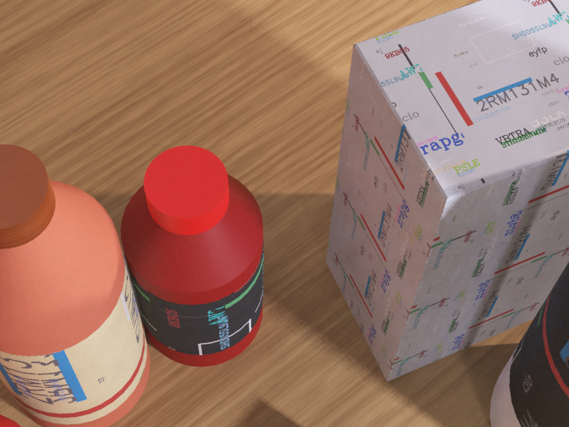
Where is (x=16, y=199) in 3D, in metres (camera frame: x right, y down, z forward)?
(-0.081, -0.004, 0.308)

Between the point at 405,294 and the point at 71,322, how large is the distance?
0.401 ft

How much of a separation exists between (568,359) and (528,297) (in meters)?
0.095

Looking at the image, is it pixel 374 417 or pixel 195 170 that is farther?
pixel 374 417

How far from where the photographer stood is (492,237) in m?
0.350

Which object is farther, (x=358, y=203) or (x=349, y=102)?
(x=358, y=203)

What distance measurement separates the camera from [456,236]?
0.334 meters

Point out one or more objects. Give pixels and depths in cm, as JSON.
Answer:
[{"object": "bottle", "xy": [195, 257], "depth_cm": 37.4}]

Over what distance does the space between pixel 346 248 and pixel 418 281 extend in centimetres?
7.8

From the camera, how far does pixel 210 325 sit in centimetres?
41.2

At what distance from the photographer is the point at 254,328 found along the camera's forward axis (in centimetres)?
45.0

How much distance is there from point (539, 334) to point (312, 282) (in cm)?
13.3

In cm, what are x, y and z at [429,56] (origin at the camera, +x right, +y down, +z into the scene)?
(4.7, -5.1, 33.1)

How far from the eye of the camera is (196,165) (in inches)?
14.41

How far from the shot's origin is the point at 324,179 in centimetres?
49.9

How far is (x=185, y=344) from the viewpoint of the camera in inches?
16.87

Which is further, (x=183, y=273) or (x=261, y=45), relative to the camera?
(x=261, y=45)

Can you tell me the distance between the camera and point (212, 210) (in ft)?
1.175
